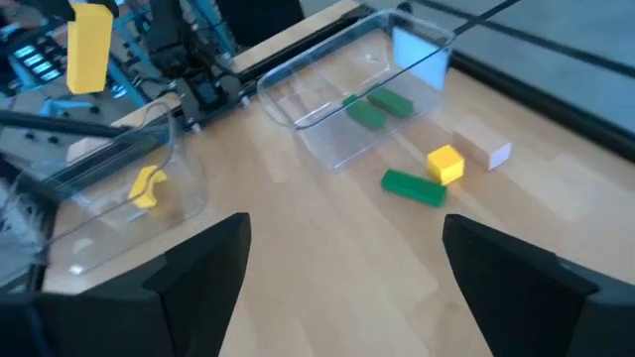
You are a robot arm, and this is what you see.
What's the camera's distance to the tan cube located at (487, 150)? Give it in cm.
36.0 centimetres
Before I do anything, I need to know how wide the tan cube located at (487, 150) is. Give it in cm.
4.2 centimetres
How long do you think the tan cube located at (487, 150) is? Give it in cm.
7.0 centimetres
